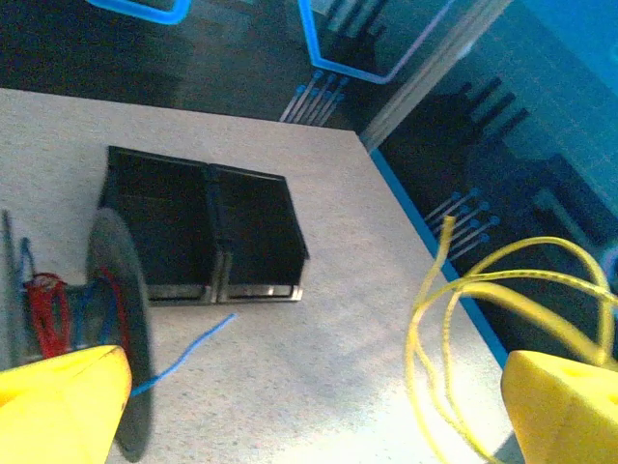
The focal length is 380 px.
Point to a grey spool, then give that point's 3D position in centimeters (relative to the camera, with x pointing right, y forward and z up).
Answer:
[114, 333], at (-13.7, 26.3, -7.2)

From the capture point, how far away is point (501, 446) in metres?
0.601

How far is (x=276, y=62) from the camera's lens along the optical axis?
651 millimetres

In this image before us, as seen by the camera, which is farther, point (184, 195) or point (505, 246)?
point (505, 246)

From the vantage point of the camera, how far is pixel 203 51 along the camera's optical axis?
22.54 inches

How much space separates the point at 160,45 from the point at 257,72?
171 millimetres

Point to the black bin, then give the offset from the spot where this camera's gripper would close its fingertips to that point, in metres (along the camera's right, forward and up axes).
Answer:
(208, 227), offset (-0.120, 0.349, 0.039)

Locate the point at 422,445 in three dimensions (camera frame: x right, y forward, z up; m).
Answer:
(0.159, 0.521, -0.299)

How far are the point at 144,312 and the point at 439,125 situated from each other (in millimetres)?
776

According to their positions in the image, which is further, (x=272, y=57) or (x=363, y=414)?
(x=272, y=57)

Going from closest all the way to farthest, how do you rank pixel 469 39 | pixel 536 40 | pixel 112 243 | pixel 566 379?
pixel 566 379, pixel 112 243, pixel 536 40, pixel 469 39

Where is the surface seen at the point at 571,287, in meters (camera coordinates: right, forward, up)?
(0.474, 0.672, -0.101)

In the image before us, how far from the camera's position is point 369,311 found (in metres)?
0.616

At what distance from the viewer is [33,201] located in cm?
42.7

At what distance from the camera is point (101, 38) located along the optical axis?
491 millimetres

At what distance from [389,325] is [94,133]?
1.749 feet

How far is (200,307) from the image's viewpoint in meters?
0.464

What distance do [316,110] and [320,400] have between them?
57.8 cm

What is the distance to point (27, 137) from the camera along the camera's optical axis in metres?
0.466
